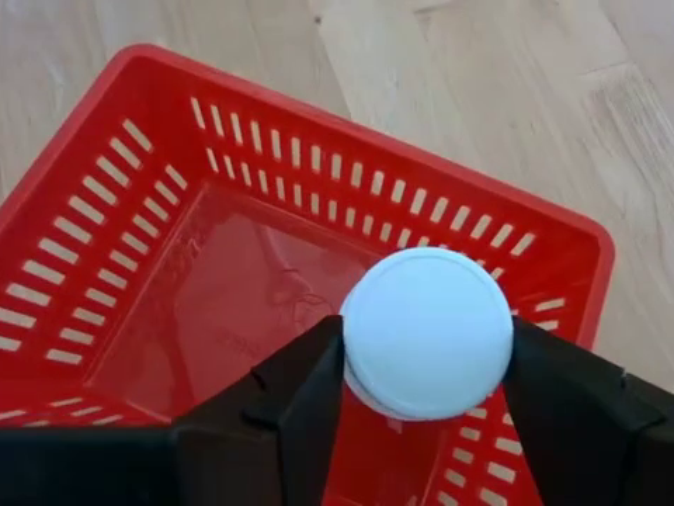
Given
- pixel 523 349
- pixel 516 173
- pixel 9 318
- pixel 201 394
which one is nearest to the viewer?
pixel 523 349

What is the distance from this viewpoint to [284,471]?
0.202 feet

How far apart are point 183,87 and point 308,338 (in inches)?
3.64

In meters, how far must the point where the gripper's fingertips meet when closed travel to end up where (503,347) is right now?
0.022

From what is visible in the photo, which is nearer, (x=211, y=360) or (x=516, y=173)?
(x=211, y=360)

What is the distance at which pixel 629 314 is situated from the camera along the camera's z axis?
16.7 cm

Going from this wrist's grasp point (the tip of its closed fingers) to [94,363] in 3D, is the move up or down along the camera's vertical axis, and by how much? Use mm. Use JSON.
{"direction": "down", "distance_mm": 18}

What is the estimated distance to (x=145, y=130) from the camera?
0.148 metres

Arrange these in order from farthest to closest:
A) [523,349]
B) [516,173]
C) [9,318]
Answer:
[516,173] → [9,318] → [523,349]

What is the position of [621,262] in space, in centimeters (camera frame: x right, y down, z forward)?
(11.5, 0.4, 17.3)

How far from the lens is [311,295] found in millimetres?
168

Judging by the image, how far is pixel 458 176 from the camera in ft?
0.406

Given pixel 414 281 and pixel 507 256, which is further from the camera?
pixel 507 256

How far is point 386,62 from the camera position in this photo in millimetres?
202

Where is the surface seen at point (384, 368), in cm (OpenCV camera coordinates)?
(1.0, 2.4, 9.2)

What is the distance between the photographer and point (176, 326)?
0.165m

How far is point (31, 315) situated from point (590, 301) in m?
0.154

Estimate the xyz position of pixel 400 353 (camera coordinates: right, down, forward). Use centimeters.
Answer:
(1.3, 2.1, 9.2)

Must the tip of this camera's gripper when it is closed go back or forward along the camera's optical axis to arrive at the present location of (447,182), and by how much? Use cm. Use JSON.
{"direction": "forward", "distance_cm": 1.9}

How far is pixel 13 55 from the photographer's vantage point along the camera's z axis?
0.666 feet

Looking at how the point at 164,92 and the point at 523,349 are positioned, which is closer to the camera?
the point at 523,349

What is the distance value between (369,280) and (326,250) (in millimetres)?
76

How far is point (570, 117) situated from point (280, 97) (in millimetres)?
137

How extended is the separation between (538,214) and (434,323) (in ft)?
0.173

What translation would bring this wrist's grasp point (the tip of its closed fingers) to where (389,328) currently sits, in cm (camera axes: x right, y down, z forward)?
(-0.9, -0.3, -1.4)

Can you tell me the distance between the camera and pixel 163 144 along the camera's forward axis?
0.511ft

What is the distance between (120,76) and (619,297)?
0.189 m
